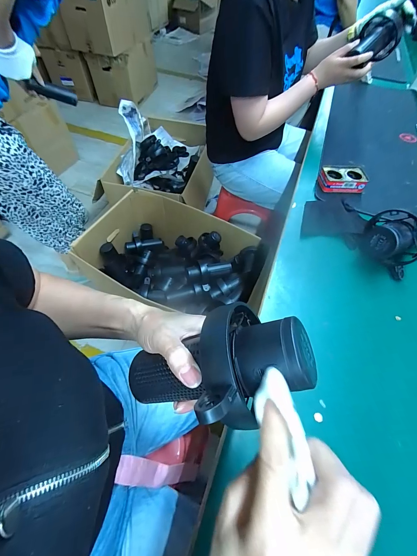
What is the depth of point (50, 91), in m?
0.920
